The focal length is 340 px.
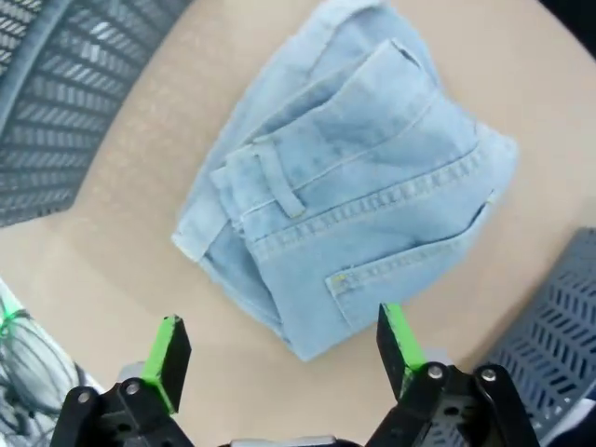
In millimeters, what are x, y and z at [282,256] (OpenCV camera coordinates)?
(-10, 16, 222)

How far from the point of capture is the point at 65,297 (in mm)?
291

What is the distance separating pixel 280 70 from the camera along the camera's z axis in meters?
0.225

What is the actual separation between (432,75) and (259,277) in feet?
0.623

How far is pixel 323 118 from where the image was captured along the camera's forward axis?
20.7 cm

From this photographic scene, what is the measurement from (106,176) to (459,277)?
318 mm

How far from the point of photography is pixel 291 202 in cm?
22.2

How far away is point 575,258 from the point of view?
0.219 meters

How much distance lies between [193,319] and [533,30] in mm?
415

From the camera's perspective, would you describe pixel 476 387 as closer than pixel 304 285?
Yes

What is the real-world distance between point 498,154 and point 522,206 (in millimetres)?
86

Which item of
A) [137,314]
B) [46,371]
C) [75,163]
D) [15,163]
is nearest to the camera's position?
[15,163]

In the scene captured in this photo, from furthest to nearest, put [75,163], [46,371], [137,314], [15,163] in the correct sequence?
[46,371], [137,314], [75,163], [15,163]

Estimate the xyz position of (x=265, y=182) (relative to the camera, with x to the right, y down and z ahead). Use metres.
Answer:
(-0.021, -0.033, 0.222)

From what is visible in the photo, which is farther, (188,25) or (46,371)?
(46,371)

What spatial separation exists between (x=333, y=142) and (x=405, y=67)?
0.215 ft

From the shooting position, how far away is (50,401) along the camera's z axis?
48.6cm

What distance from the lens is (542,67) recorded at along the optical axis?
22.4 cm

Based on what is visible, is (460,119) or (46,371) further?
(46,371)

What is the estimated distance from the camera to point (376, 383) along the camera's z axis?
27.4 centimetres

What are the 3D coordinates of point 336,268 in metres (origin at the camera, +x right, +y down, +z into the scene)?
(0.026, 0.024, 0.221)

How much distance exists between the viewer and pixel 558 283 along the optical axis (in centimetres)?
22.4

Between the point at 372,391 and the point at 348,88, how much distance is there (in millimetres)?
247
